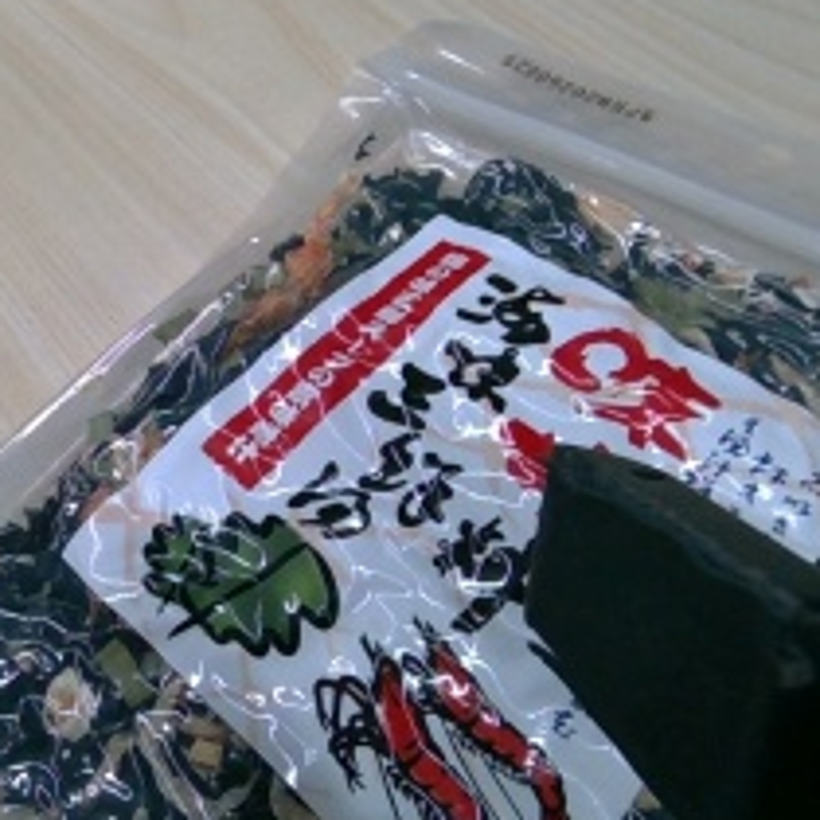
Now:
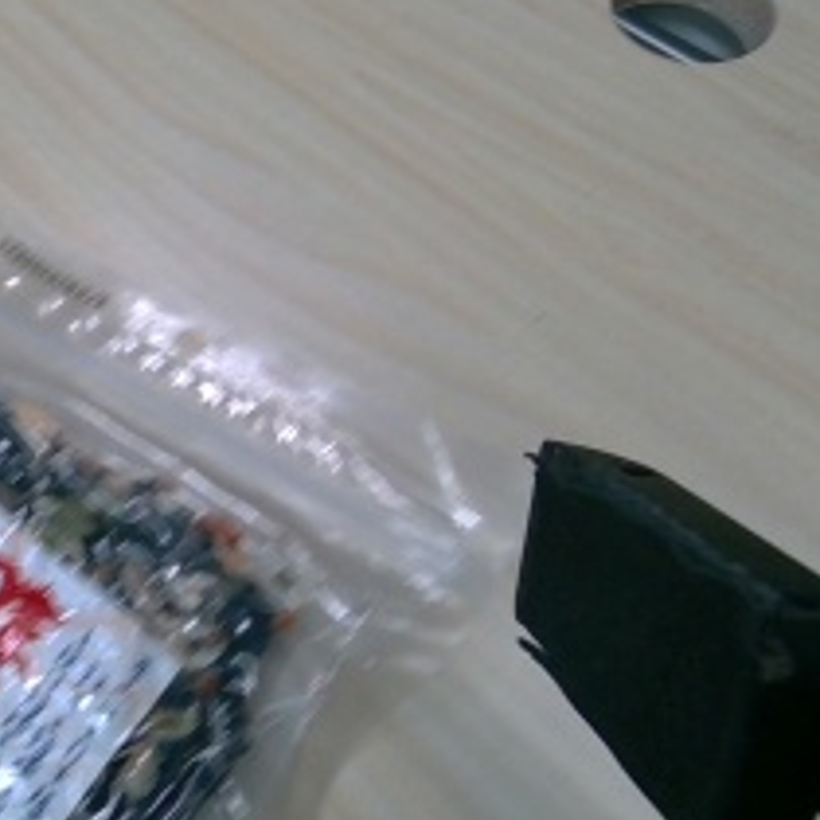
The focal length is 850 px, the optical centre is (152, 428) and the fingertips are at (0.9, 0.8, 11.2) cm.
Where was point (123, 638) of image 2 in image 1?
[795, 430]
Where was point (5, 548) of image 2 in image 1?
[622, 324]
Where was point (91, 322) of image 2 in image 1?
[639, 132]
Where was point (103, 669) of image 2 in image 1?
[779, 461]
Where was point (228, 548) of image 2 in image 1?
out of view
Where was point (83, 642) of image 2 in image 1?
[749, 428]
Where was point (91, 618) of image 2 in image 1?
[750, 405]
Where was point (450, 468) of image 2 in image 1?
out of view
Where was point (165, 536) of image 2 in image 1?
[815, 333]
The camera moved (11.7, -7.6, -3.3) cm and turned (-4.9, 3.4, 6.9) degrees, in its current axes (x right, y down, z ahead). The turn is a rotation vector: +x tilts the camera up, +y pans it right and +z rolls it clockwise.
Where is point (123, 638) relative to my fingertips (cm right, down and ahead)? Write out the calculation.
In image 1: (795, 430)
Lens distortion: small
Without the rotation = (795, 430) rotated by (4.9, -3.4, -6.9) degrees = (715, 287)
Shift in x = 715 - 123 = 592 px
Pixels from centre = 715 - 152 = 563 px
Depth = (focal length * move right - pixels from centre * move ahead) / shift = (850 * 11.7 - 563 * (-3.3)) / 592 = (9945 - (-1857.9)) / 592 = 11802.9 / 592 = 19.9 cm
Right of the camera = (x - centre x) * depth / focal length = (123 - 152) * 19.9 / 850 = -0.7 cm
Down from the camera = (y - centre y) * depth / focal length = (638 - 428) * 19.9 / 850 = 4.9 cm
From the fingertips = (right, down, depth) - fingertips = (-0.7, 4.9, 19.9) - (0.9, 0.8, 11.2) = (-1.6, 4.1, 8.7) cm
Is that point where the fingertips would close? no
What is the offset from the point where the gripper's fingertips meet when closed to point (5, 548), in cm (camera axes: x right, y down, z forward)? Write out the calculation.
In image 1: (622, 324)
Lens distortion: small
Without the rotation = (622, 324) rotated by (4.9, -3.4, -6.9) degrees = (546, 201)
Shift in x = 546 - 5 = 541 px
Pixels from centre = 546 - 152 = 394 px
Depth = (focal length * move right - pixels from centre * move ahead) / shift = (850 * 11.7 - 394 * (-3.3)) / 541 = (9945 - (-1300.2)) / 541 = 11245.2 / 541 = 20.8 cm
Right of the camera = (x - centre x) * depth / focal length = (5 - 152) * 20.8 / 850 = -3.6 cm
Down from the camera = (y - centre y) * depth / focal length = (548 - 428) * 20.8 / 850 = 2.9 cm
From the fingertips = (right, down, depth) - fingertips = (-3.6, 2.9, 20.8) - (0.9, 0.8, 11.2) = (-4.5, 2.1, 9.6) cm
Is that point where the fingertips would close? no
